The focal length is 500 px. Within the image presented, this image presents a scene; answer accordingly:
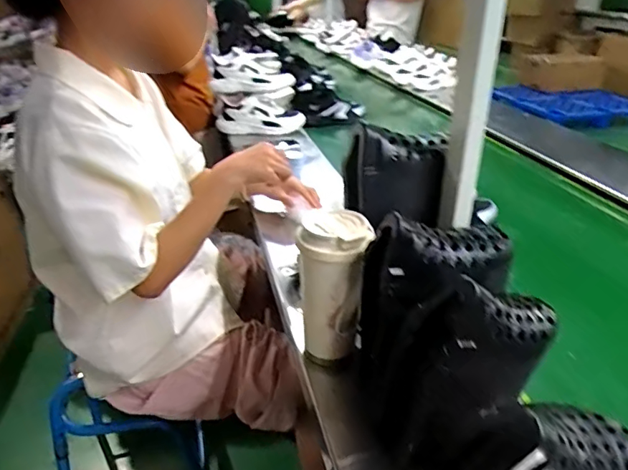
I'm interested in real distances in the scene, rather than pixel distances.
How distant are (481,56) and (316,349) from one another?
15.04 inches

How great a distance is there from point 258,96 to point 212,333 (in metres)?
0.87

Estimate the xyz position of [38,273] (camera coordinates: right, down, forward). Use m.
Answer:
(-0.448, 0.062, 0.808)

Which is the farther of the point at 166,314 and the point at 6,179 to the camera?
the point at 6,179

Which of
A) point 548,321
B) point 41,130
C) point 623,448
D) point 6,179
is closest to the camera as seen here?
point 623,448

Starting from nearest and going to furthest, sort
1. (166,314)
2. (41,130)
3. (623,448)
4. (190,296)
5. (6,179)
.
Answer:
(623,448) < (41,130) < (166,314) < (190,296) < (6,179)

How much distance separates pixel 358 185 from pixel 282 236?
1.690 feet

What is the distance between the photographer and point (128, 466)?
4.438 ft

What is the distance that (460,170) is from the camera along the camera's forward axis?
544 millimetres

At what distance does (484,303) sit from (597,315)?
2.444 ft

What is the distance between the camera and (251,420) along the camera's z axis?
940 mm

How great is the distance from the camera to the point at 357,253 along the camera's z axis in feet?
1.76

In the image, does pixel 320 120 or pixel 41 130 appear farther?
pixel 320 120

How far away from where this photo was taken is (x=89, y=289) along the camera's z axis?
81.0 cm

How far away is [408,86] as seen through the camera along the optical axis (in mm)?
2126

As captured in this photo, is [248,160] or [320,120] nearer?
[248,160]

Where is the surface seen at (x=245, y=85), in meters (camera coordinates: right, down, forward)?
(-0.208, -0.454, 1.511)

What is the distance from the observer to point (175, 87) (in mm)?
1821

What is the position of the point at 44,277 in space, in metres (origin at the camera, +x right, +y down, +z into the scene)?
(-0.439, 0.070, 0.812)

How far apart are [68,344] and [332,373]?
0.50m

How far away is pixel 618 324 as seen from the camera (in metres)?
0.98

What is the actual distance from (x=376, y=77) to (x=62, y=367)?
194.7 cm

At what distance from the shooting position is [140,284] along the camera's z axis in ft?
2.42
